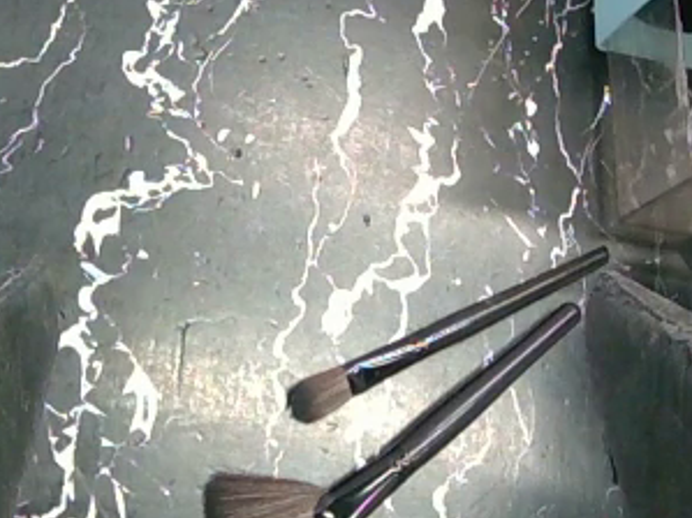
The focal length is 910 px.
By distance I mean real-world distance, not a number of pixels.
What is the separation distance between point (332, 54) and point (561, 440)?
0.20 m

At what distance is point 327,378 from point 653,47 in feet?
0.74

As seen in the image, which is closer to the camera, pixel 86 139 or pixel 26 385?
pixel 26 385

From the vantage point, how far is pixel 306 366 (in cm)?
37.6

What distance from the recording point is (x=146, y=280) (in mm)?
367

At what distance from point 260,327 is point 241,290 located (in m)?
0.02

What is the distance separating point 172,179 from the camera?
1.253 feet

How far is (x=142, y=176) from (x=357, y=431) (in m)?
0.14

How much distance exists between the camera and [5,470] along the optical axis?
0.13m

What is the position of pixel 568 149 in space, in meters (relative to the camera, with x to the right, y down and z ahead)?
(0.109, -0.054, 0.443)

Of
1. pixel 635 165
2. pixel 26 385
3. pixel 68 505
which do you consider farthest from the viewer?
pixel 635 165

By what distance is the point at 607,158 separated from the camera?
449 millimetres

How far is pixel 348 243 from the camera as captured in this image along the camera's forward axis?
0.40 m

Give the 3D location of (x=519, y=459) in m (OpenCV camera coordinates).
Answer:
(0.073, 0.084, 0.392)

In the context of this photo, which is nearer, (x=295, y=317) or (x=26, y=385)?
(x=26, y=385)

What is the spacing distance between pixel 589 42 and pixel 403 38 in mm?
104

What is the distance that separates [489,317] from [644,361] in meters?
0.28

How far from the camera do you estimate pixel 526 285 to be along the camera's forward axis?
410 millimetres

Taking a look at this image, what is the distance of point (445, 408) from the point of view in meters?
0.38

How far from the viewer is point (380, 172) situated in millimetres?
410

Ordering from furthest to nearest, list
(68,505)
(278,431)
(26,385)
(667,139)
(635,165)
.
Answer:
1. (635,165)
2. (667,139)
3. (278,431)
4. (68,505)
5. (26,385)

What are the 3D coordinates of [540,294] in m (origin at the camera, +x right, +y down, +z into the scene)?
(0.087, 0.016, 0.412)

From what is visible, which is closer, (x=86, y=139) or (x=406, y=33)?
(x=86, y=139)
